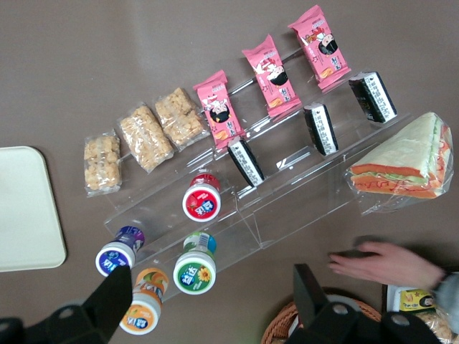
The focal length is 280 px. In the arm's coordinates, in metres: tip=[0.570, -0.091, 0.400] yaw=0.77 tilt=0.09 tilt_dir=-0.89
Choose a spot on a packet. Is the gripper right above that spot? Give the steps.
Packet: pixel (263, 57)
Where the gripper would land: (230, 154)
Offset right in the picture ≈ 0.060 m
Offset up in the picture ≈ 0.170 m
Picture right, in the arm's axes = (cos(yaw), sin(yaw)) = (cos(0.77), sin(0.77)) = (0.718, 0.696)
Picture up, in the arm's axes = (-sin(yaw), cos(yaw)) = (-0.696, 0.718)
Move = offset right * picture right + offset up * picture up = 0.060 * (0.718, 0.696) + 0.170 * (-0.696, 0.718) = (-0.075, 0.164) m
New position = tip + move = (0.570, -0.091) + (-0.075, 0.164) = (0.495, 0.073) m
Distance to move = sqrt((-0.075)^2 + 0.164^2) = 0.180 m
Lined up (within 0.02 m)? 0.180 >= 0.02, so no
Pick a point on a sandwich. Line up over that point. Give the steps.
Sandwich: pixel (407, 165)
Where the gripper would land: (230, 154)
Offset right in the picture ≈ 0.211 m
Offset up in the picture ≈ 0.020 m (measured in the arm's xy plane; from this camera angle, the point appears below the landing spot)
Picture right, in the arm's axes = (cos(yaw), sin(yaw)) = (cos(0.77), sin(0.77)) = (0.718, 0.696)
Picture up, in the arm's axes = (-sin(yaw), cos(yaw)) = (-0.696, 0.718)
Move = offset right * picture right + offset up * picture up = 0.211 * (0.718, 0.696) + 0.020 * (-0.696, 0.718) = (0.138, 0.161) m
New position = tip + move = (0.570, -0.091) + (0.138, 0.161) = (0.708, 0.070) m
Distance to move = sqrt(0.138^2 + 0.161^2) = 0.212 m
Lined up already (within 0.02 m)? 0.212 >= 0.02, so no
